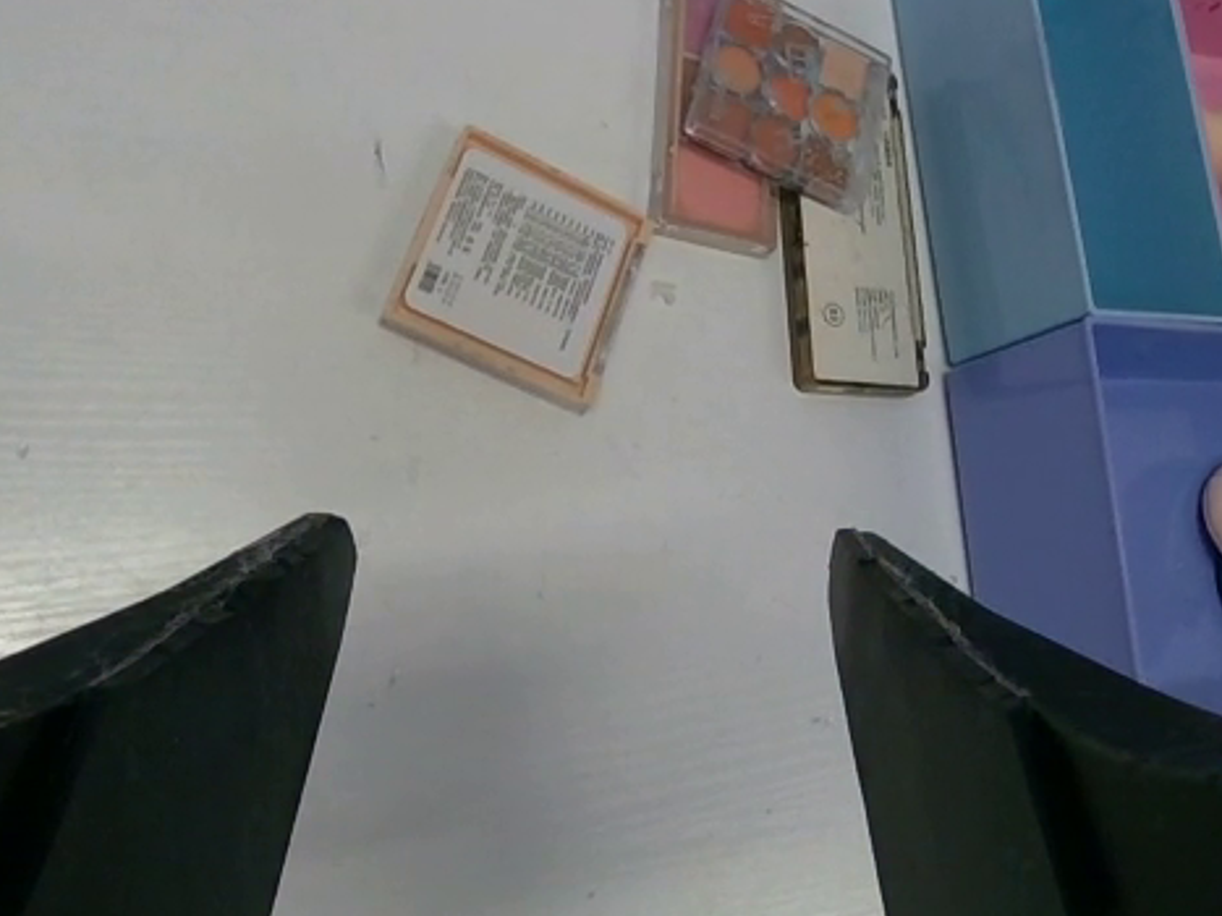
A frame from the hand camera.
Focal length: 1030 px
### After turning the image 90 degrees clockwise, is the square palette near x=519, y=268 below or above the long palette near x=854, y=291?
Above.

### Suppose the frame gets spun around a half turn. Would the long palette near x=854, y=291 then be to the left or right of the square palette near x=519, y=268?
Left.

